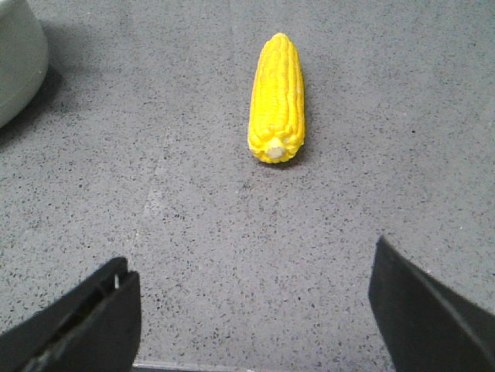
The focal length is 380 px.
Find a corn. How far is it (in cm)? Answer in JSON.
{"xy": [277, 129], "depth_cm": 30.8}
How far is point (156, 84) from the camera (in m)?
0.425
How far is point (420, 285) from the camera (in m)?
0.089
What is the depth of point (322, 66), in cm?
43.6
